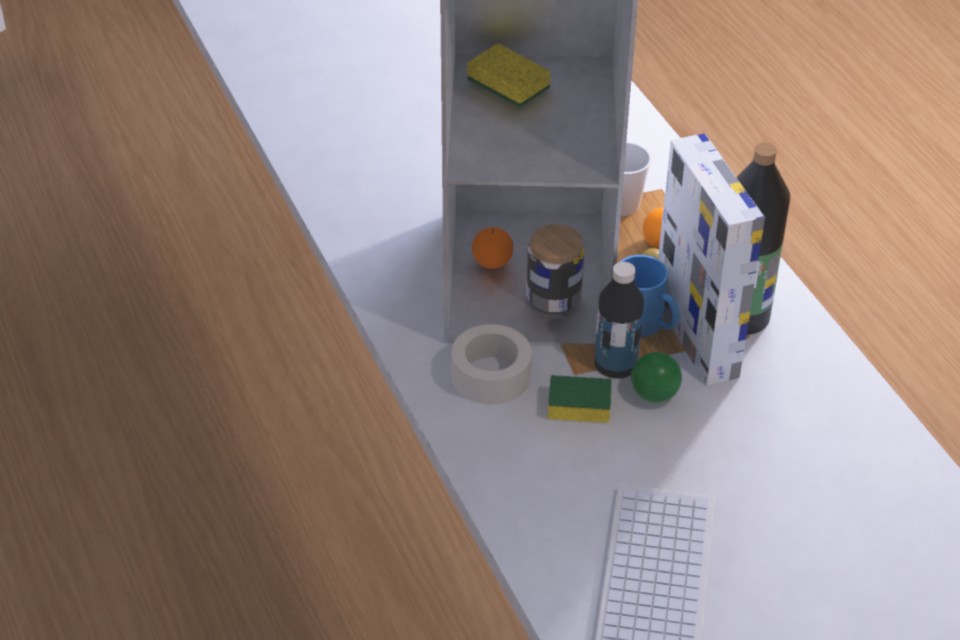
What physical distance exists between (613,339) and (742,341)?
18.1cm

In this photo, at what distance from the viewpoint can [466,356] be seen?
2.496m

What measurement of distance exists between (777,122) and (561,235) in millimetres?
1523

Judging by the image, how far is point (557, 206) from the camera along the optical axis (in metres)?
2.747

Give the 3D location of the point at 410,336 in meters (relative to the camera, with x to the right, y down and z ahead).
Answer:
(-0.102, 0.024, 2.562)

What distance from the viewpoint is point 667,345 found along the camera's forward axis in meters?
2.551

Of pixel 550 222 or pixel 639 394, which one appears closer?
pixel 639 394

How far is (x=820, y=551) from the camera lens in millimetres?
2277

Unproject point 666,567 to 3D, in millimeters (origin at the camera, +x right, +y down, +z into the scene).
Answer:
(238, 316, 2235)

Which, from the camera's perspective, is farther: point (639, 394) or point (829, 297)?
point (829, 297)

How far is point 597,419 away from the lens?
2.434 metres

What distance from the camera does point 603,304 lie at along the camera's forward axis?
2423 millimetres

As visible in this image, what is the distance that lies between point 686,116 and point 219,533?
152.3 cm

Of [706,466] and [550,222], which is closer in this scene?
[706,466]

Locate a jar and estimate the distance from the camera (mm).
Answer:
(555, 268), 2524 mm

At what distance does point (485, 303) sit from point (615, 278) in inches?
10.83

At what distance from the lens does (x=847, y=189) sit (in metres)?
3.761

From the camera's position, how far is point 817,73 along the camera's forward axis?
406.7 cm
